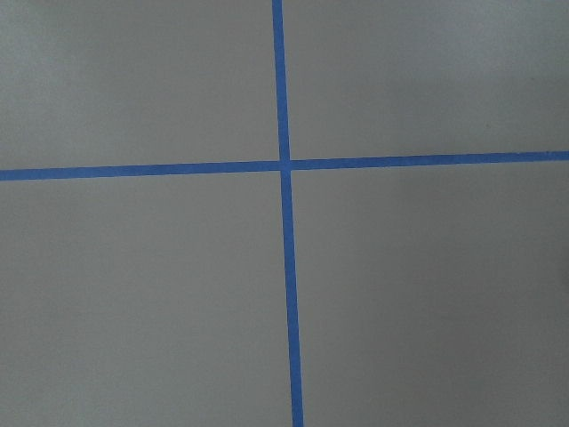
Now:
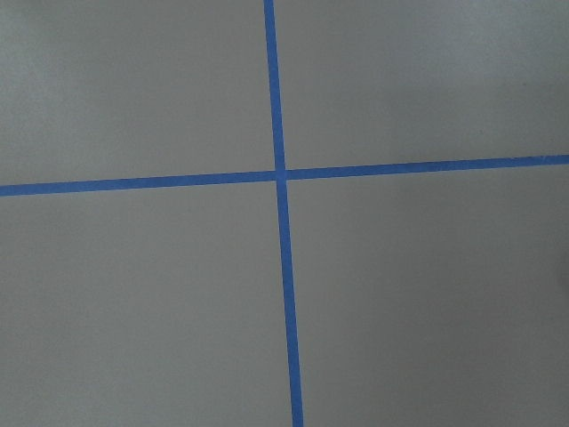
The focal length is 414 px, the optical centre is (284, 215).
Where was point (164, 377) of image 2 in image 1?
[165, 365]
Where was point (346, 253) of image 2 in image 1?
[349, 245]
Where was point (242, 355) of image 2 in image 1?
[243, 345]
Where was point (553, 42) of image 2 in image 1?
[562, 36]
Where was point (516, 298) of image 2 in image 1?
[518, 293]
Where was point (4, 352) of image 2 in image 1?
[5, 337]
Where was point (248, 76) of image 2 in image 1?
[254, 64]
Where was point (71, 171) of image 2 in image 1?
[74, 157]
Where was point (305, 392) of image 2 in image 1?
[305, 383]
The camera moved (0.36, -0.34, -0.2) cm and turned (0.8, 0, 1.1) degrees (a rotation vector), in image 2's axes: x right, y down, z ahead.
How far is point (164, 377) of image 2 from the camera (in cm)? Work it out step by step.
Same point in image 1: (165, 365)
Lens distortion: small
Without the rotation = (165, 365) rotated by (-0.8, 0, -1.1) degrees = (167, 374)
Shift in x = 167 - 164 = 3 px, too small to triangulate
Estimated depth ~ 37.8 cm
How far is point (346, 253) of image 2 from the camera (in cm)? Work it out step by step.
Same point in image 1: (349, 245)
Lens distortion: small
Without the rotation = (349, 245) rotated by (-0.8, 0, -1.1) degrees = (350, 250)
Shift in x = 350 - 346 = 4 px, too small to triangulate
Estimated depth ~ 39.8 cm
